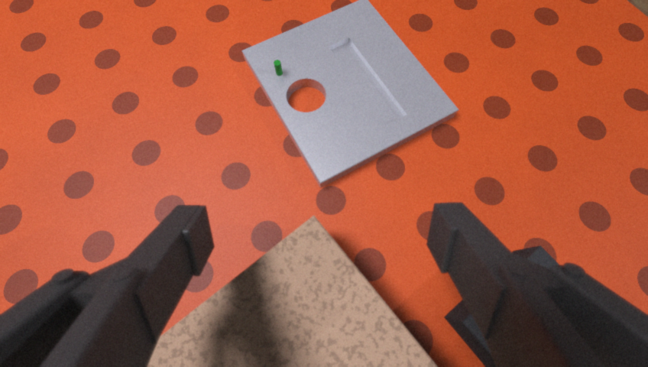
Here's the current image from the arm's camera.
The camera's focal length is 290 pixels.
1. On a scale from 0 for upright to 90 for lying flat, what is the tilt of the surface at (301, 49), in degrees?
Approx. 90 degrees
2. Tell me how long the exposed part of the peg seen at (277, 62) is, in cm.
Approx. 1.1 centimetres
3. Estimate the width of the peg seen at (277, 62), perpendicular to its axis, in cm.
Approx. 0.5 centimetres
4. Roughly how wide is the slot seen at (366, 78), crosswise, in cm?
Approx. 1.8 centimetres
